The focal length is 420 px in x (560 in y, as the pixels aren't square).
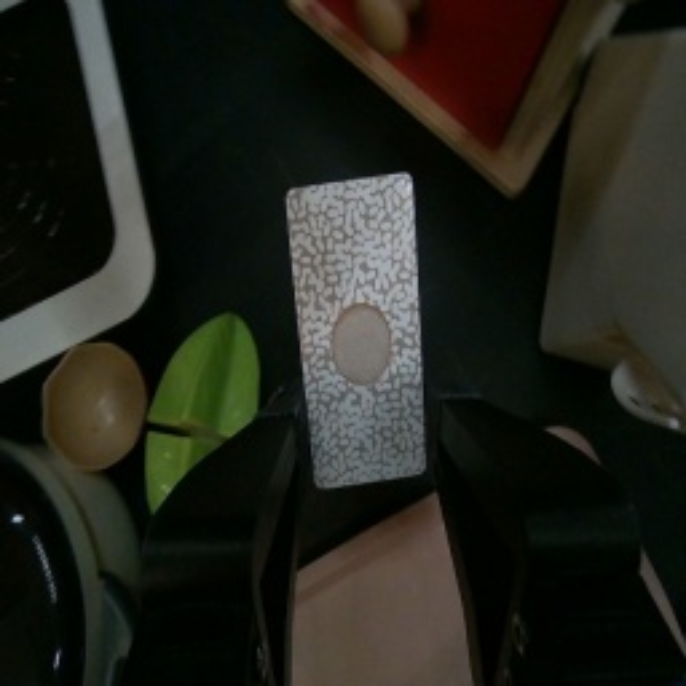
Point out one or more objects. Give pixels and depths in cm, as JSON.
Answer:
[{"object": "white bag", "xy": [631, 215], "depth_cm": 14.3}, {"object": "rice", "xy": [357, 328], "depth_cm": 11.8}, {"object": "green leaf", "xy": [199, 403], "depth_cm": 17.8}]

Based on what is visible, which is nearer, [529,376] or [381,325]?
[381,325]

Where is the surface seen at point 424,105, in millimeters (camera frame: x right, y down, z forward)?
(39, -87, 206)

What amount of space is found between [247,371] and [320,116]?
10.8 cm

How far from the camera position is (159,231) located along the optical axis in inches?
8.63

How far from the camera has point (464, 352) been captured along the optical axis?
0.201m

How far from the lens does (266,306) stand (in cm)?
21.0

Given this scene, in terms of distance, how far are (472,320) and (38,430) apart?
0.713 ft

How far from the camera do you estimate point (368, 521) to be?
0.196 meters

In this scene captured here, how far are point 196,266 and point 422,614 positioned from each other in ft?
0.544

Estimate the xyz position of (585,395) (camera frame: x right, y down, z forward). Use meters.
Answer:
(0.112, 0.019, 0.196)

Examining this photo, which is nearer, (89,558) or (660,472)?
(89,558)

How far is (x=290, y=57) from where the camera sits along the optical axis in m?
0.227

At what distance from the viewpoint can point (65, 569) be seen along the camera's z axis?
14.8 centimetres

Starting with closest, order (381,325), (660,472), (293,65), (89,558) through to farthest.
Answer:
1. (381,325)
2. (89,558)
3. (660,472)
4. (293,65)

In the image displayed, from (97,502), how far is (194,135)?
0.474ft

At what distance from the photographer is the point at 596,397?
0.195 meters

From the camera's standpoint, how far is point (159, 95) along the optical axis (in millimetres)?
229
